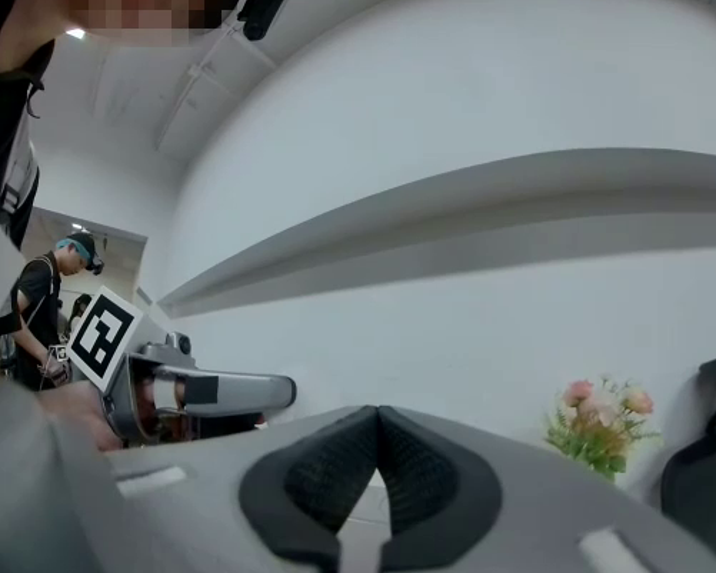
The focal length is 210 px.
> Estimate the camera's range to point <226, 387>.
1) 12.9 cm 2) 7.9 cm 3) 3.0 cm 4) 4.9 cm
1
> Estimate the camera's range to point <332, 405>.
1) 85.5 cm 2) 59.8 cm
2
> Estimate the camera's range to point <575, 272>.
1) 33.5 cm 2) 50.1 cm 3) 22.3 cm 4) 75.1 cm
1
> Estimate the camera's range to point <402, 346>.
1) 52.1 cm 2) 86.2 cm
1
